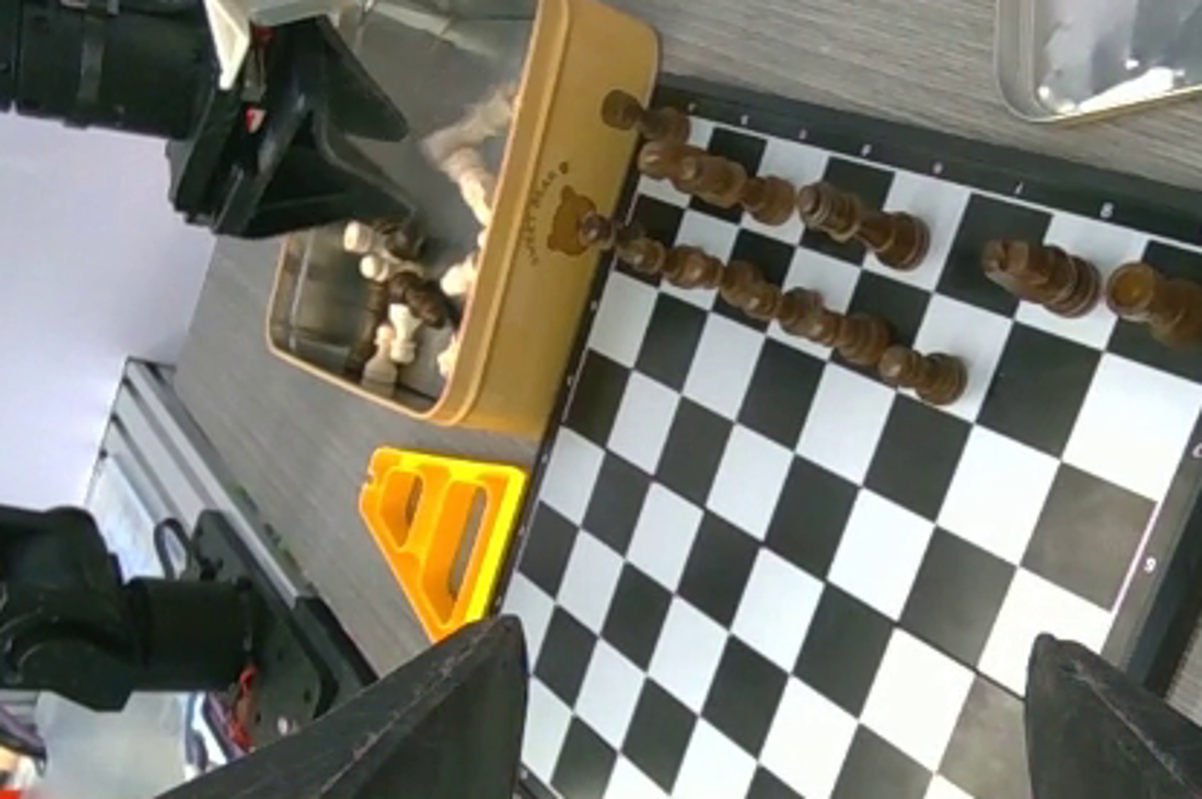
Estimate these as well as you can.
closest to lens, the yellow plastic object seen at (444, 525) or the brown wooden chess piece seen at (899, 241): the brown wooden chess piece
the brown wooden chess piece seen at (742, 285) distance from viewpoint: 42.4 cm
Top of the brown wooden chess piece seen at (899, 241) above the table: 6.1 cm
